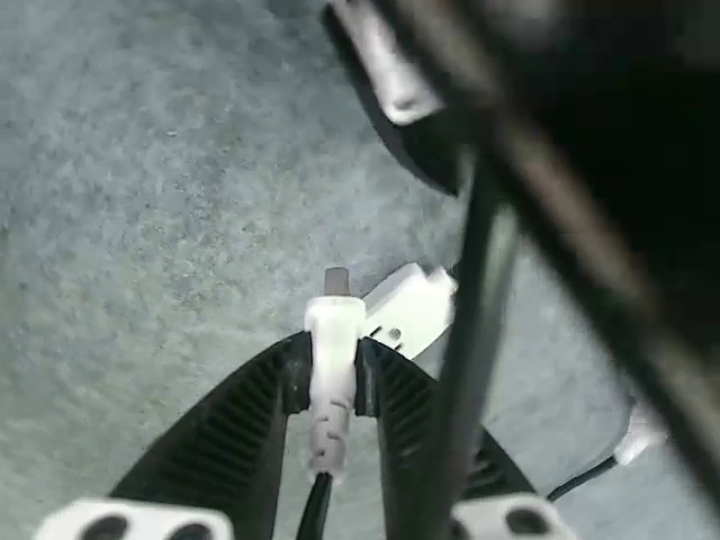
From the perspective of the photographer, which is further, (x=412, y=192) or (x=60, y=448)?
(x=60, y=448)

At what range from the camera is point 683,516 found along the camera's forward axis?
28.5 cm

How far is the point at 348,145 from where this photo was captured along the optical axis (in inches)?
7.51

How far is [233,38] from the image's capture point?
174 mm

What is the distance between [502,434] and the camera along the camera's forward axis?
254 millimetres

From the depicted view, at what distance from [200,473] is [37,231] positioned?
0.540 ft

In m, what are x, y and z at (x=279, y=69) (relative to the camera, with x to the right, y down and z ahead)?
(-0.032, -0.071, 0.179)

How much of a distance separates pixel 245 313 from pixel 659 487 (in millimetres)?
237

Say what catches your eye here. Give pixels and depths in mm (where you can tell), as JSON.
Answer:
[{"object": "black cable", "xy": [473, 339]}, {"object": "white two-prong plug", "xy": [329, 388], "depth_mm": 128}]

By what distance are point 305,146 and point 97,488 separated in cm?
21.1

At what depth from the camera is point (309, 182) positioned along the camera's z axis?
19.6cm

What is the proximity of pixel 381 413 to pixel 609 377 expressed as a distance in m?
0.170

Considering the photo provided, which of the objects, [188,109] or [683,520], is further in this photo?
[683,520]

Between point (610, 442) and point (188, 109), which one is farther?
point (610, 442)

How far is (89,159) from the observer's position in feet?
0.625

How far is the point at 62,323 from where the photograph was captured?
22.0 centimetres

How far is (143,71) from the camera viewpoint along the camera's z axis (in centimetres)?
17.8

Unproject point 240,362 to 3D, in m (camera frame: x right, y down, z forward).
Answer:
(-0.060, 0.042, 0.232)
